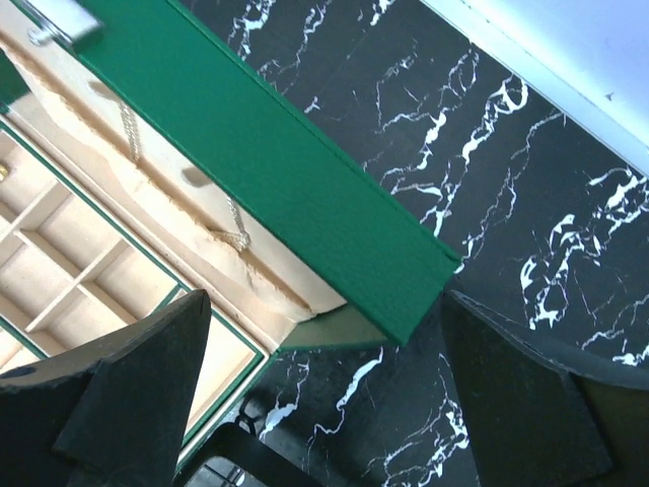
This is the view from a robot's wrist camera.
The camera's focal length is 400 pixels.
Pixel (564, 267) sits 33 cm from the camera.
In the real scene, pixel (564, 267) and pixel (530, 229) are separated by 4 cm, point to point.
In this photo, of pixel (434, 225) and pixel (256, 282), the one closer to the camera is pixel (256, 282).
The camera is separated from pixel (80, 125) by 20 cm.
